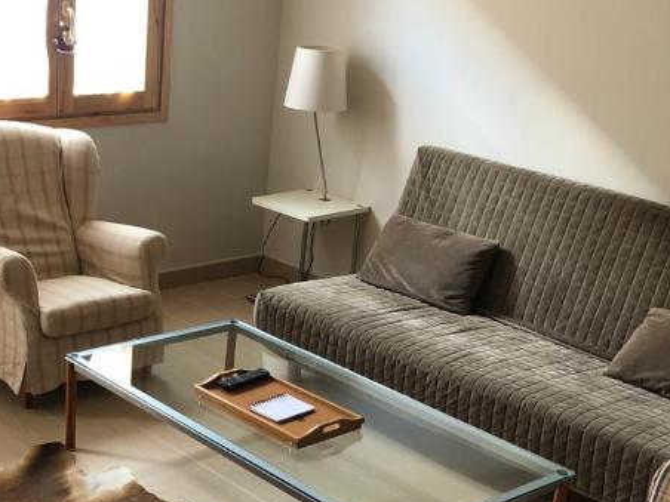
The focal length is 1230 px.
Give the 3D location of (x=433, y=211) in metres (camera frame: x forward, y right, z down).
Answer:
(5.38, 0.42, -0.17)

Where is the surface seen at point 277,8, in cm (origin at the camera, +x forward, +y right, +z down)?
(623, -29, -119)

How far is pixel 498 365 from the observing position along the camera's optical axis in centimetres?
437

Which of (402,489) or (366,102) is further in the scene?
(366,102)

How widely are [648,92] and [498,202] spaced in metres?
0.71

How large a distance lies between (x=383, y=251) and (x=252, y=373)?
137 centimetres

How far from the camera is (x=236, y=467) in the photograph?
4294 millimetres

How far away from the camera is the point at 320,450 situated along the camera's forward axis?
364 cm

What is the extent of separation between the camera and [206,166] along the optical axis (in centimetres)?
615

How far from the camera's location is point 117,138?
5715 mm

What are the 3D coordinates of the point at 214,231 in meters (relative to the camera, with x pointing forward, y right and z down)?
(6.30, -0.62, -0.10)

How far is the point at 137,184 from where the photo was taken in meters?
5.88

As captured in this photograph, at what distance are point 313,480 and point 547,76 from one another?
2380 millimetres

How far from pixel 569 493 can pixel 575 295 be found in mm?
842

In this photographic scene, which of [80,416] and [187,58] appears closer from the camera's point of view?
[80,416]

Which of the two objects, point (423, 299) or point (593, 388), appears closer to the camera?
point (593, 388)

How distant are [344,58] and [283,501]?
7.81 ft

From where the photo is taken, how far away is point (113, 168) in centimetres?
574

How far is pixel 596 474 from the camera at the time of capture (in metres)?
3.92

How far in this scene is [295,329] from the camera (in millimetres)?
4884

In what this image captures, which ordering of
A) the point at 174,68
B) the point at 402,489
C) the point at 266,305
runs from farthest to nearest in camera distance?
the point at 174,68 > the point at 266,305 > the point at 402,489

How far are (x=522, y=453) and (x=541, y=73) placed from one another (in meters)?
1.99

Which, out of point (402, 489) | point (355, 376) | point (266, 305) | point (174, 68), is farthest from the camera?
point (174, 68)
